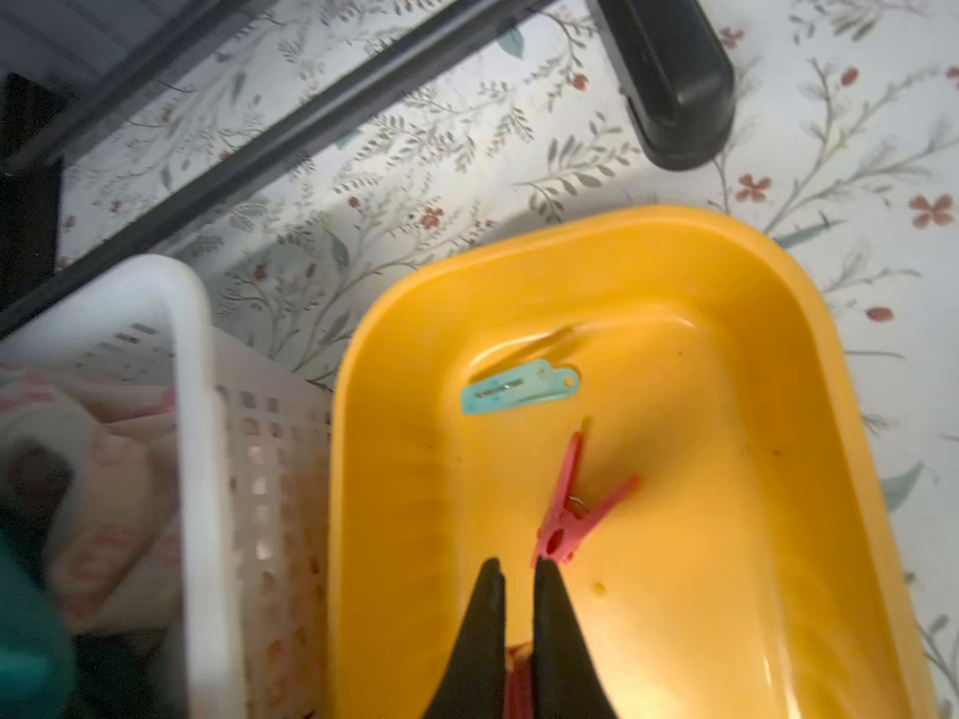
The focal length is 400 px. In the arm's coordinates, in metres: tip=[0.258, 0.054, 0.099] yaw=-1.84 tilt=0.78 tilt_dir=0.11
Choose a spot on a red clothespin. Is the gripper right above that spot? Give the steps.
Red clothespin: at (570, 511)
Spot straight below the gripper: (596, 530)
Gap right in the picture ≈ -0.012 m
Gap up in the picture ≈ 0.006 m
Picture right, in the arm's axes = (cos(yaw), sin(yaw)) = (cos(-1.84), sin(-1.84)) = (-0.266, -0.964)
Picture up, in the arm's axes = (-sin(yaw), cos(yaw)) = (0.964, -0.266)
Move = gap right · picture right + gap up · picture up = -0.012 · (-0.266, -0.964) + 0.006 · (0.964, -0.266) = (0.009, 0.010) m
Target = tip + move = (0.258, 0.054) + (0.009, 0.010) = (0.267, 0.064) m
Length of the move = √(0.009² + 0.010²) = 0.013 m
Lined up (within 0.02 m)? 0.013 < 0.02, so yes
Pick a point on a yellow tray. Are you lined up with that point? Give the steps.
Yellow tray: at (760, 348)
Spot straight below the gripper: (596, 530)
Gap right in the picture ≈ 0.066 m
Gap up in the picture ≈ 0.063 m
Picture right, in the arm's axes = (cos(yaw), sin(yaw)) = (cos(-1.84), sin(-1.84)) = (-0.266, -0.964)
Picture up, in the arm's axes = (-sin(yaw), cos(yaw)) = (0.964, -0.266)
Move = gap right · picture right + gap up · picture up = 0.066 · (-0.266, -0.964) + 0.063 · (0.964, -0.266) = (0.043, -0.080) m
Target = tip + move = (0.258, 0.054) + (0.043, -0.080) = (0.301, -0.026) m
Length of the move = √(0.043² + (-0.080)²) = 0.091 m
Lined up (within 0.02 m)? 0.091 ≥ 0.02, so no
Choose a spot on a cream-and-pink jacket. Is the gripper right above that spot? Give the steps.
Cream-and-pink jacket: at (111, 449)
Spot straight below the gripper: (596, 530)
Gap right in the picture ≈ -0.167 m
Gap up in the picture ≈ 0.029 m
Picture right, in the arm's axes = (cos(yaw), sin(yaw)) = (cos(-1.84), sin(-1.84)) = (-0.266, -0.964)
Picture up, in the arm's axes = (-sin(yaw), cos(yaw)) = (0.964, -0.266)
Move = gap right · picture right + gap up · picture up = -0.167 · (-0.266, -0.964) + 0.029 · (0.964, -0.266) = (0.072, 0.153) m
Target = tip + move = (0.258, 0.054) + (0.072, 0.153) = (0.330, 0.207) m
Length of the move = √(0.072² + 0.153²) = 0.169 m
Lined up (within 0.02 m)? 0.169 ≥ 0.02, so no
